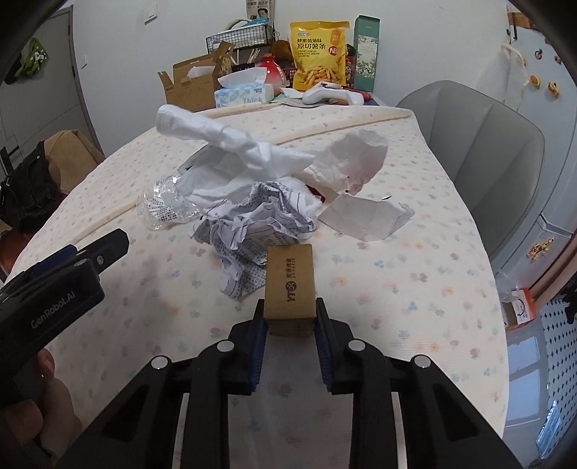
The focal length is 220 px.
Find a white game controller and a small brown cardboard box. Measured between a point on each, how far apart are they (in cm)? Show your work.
White game controller: pixel (325, 90), depth ≈ 44.3 cm
Small brown cardboard box: pixel (289, 289), depth ≈ 11.0 cm
Offset across the image ≈ 42.0 cm
Depth offset = 44.3 − 11.0 = 33.3 cm
Straight-line distance = √(offset across the image² + depth offset²) = √(42.0² + 33.3²) = 53.6 cm
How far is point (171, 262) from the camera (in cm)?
16.7
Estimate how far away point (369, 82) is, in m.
0.670
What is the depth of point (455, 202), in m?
0.208
